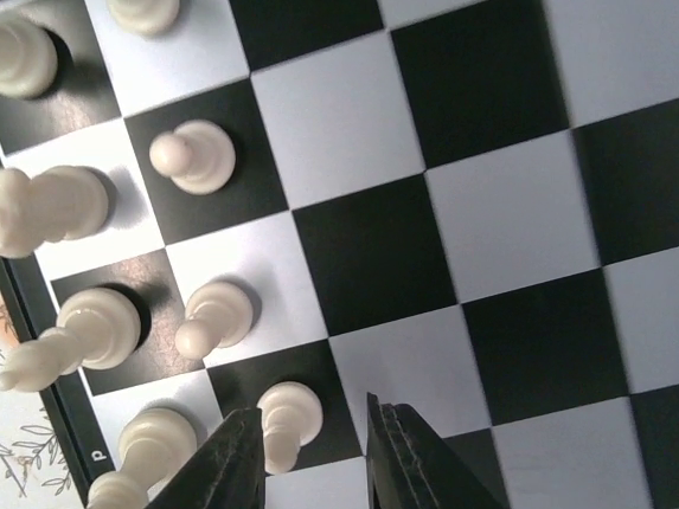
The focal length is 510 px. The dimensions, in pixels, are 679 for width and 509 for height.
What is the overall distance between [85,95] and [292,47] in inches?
1.95

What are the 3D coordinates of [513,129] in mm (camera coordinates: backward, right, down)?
(-113, 38, -27)

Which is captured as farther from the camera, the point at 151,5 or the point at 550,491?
the point at 550,491

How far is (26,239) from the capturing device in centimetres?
9.6

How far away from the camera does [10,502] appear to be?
153 millimetres

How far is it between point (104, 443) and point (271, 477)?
0.04 m

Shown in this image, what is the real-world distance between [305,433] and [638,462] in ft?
0.26

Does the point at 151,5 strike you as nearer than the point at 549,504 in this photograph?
Yes

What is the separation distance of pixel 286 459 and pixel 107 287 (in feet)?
0.20

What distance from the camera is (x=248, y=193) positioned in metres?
0.12

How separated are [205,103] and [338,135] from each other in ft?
0.10

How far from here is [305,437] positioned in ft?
0.39

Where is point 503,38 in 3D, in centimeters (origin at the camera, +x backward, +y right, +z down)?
(-11.0, 3.5, -4.6)

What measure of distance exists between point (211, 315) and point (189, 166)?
0.106 ft

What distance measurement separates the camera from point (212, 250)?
120 mm

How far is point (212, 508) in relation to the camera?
0.06 meters

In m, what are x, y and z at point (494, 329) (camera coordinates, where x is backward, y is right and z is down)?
(-0.120, 0.036, 0.017)

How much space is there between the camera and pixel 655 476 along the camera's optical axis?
0.407 feet

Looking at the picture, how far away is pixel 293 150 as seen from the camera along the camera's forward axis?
0.12 m

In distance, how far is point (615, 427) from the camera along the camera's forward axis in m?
0.12
